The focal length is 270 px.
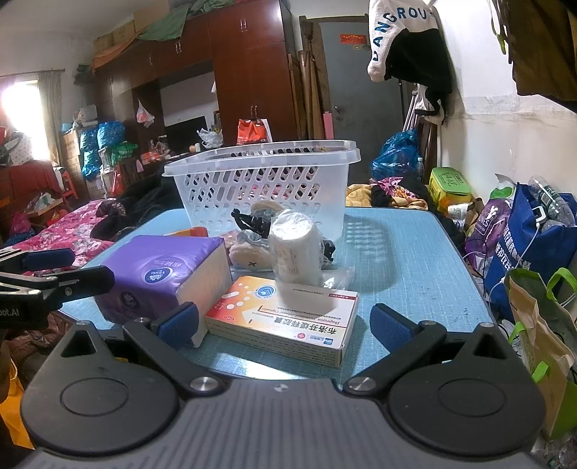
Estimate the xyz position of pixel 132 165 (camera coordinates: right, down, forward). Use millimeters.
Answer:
(-1809, -908, 2742)

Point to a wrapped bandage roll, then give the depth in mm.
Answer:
[296,248], 230 mm

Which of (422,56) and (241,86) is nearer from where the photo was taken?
(422,56)

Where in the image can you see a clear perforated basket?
(263,183)

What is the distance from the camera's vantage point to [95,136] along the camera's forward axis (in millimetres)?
2515

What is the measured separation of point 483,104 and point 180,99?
320.3 centimetres

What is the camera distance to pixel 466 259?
794 mm

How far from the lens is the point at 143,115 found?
268.3 cm

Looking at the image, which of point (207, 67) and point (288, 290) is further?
point (207, 67)

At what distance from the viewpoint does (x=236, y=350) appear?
0.715 feet

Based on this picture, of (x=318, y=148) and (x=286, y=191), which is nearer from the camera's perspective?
(x=286, y=191)

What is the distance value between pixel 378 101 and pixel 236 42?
1.54 metres

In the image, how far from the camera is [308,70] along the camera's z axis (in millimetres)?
2395

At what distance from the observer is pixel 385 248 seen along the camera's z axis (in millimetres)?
351

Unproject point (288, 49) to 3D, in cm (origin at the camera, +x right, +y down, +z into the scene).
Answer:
(3.0, -185.6, 211.2)

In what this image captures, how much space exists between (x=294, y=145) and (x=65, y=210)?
9.709 feet

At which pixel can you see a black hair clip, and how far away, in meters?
[252, 221], 0.301 meters

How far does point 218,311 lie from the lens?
0.23 meters

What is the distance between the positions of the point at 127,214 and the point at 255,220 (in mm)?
1274

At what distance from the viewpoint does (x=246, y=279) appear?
27.0cm
